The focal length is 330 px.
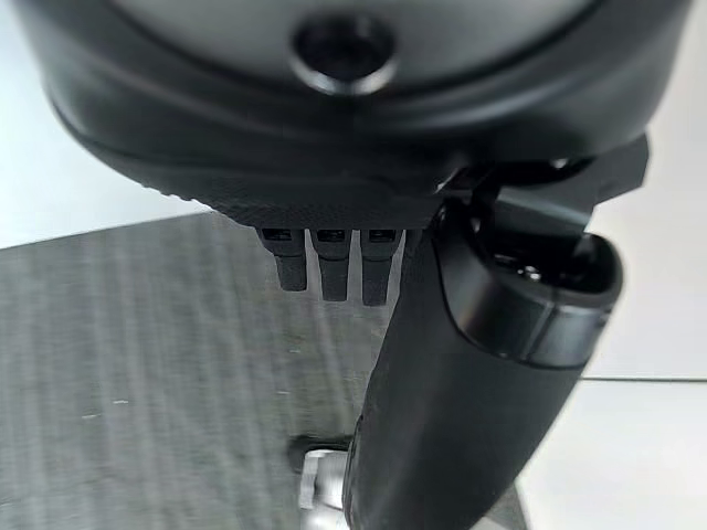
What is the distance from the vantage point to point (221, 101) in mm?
45

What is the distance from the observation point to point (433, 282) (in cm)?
6.2

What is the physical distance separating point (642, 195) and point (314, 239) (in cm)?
27.4

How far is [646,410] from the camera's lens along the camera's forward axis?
0.297m

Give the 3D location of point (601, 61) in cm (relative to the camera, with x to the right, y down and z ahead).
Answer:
(2.7, -2.6, 3.9)

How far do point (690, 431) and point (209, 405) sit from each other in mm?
574

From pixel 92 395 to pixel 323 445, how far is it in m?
0.357

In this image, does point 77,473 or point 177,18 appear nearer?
point 177,18

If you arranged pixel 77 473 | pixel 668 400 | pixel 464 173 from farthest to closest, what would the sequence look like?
pixel 77 473, pixel 668 400, pixel 464 173

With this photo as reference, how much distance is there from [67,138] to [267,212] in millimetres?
418

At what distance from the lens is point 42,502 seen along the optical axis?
18.58 inches

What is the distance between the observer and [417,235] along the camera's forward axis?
9.9 centimetres

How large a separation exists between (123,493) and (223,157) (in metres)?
0.646

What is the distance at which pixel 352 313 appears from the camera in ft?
1.899

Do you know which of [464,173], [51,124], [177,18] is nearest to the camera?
[177,18]

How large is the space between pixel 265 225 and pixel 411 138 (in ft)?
0.198

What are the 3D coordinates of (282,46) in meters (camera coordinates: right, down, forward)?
(-0.011, -0.029, 0.042)

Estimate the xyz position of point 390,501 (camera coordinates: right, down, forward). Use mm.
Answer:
(5, 57, 86)

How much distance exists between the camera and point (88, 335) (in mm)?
518

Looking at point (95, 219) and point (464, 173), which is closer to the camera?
point (464, 173)

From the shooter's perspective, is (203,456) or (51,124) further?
(203,456)

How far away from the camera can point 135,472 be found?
496mm

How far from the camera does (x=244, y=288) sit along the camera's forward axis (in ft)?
1.840
